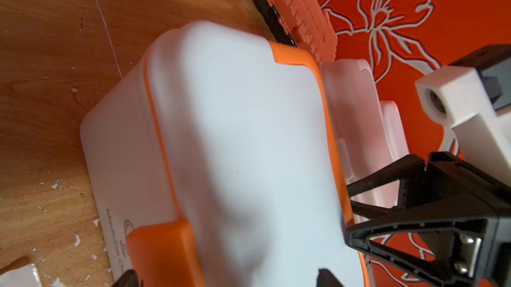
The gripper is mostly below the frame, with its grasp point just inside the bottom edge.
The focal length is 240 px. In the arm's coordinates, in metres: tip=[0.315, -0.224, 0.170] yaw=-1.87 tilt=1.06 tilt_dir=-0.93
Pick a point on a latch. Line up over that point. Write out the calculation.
Latch: pixel (170, 279)
Going straight down, the gripper lands at: (216, 278)
Offset right in the image ≈ -0.011 m
Offset up in the image ≈ 0.000 m
Image right, in the arm's axes = (cos(yaw), sin(yaw)) = (cos(-1.87), sin(-1.87)) = (-0.295, -0.956)
Image up, in the arm's axes = (-sin(yaw), cos(yaw)) = (0.956, -0.295)
Move = offset right × image right + offset up × image up = -0.011 × (-0.295, -0.956) + 0.000 × (0.956, -0.295) = (0.003, 0.011) m
New position = tip + move = (0.315, -0.224) + (0.003, 0.011) = (0.318, -0.213) m
Distance to move = √(0.003² + 0.011²) = 0.011 m
Lined up before the move (within 0.02 m)? 0.011 < 0.02, so yes
